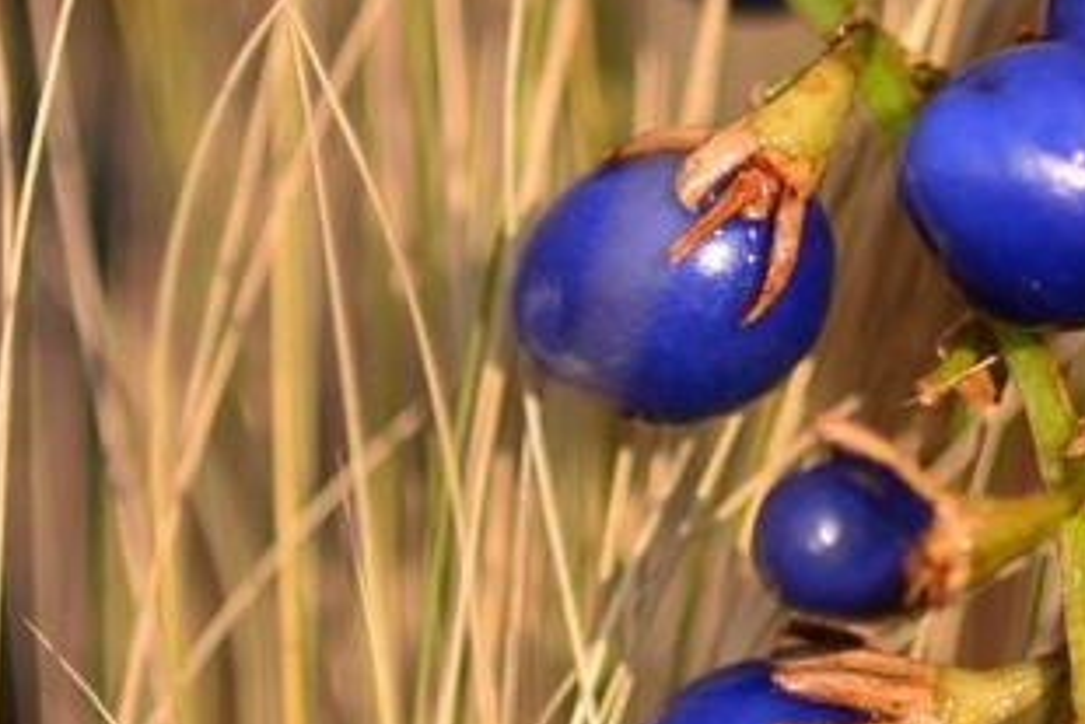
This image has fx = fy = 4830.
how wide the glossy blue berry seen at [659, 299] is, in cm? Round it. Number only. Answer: 1
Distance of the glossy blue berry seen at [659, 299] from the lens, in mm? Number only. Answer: 176
